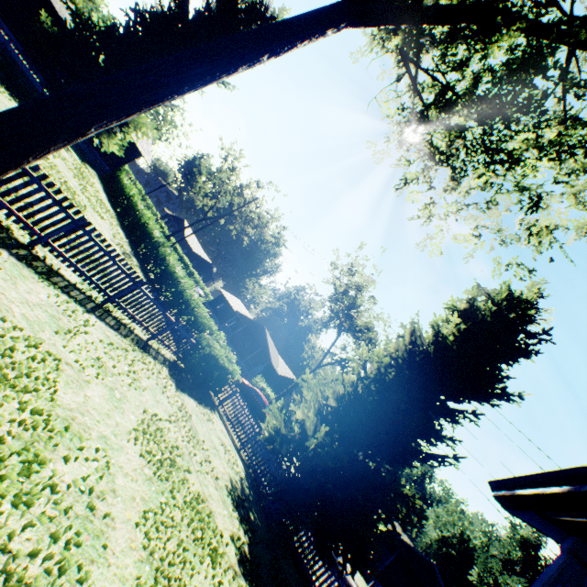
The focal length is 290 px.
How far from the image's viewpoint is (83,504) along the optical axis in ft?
13.0

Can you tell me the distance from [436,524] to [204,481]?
5775 centimetres

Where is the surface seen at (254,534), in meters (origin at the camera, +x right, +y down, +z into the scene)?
(-1.19, 7.37, 8.98)

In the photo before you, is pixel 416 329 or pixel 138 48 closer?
pixel 416 329

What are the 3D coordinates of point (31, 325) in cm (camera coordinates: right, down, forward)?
(-467, 56, 523)

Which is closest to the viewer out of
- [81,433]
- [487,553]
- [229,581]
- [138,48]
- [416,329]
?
[81,433]

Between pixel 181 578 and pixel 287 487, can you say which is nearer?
pixel 181 578

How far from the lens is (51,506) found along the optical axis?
11.5 ft

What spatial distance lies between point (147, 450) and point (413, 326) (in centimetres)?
1173

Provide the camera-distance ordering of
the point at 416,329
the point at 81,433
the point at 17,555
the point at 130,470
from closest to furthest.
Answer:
the point at 17,555 < the point at 81,433 < the point at 130,470 < the point at 416,329

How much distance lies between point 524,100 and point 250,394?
26.4 m

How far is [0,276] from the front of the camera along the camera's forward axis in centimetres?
525

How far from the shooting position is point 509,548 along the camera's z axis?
4194 cm

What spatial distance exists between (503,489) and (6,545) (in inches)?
201

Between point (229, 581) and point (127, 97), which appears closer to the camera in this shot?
point (127, 97)

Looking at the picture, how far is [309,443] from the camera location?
1080 cm

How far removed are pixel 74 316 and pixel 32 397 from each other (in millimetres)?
3098

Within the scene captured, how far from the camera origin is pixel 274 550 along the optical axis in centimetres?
995

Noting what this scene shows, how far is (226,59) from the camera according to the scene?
5293 mm

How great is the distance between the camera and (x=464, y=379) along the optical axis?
12273mm

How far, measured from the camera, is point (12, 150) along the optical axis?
4.32m

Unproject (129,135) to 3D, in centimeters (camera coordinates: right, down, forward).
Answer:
(-1494, -1444, 2678)

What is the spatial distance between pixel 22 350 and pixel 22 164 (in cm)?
290
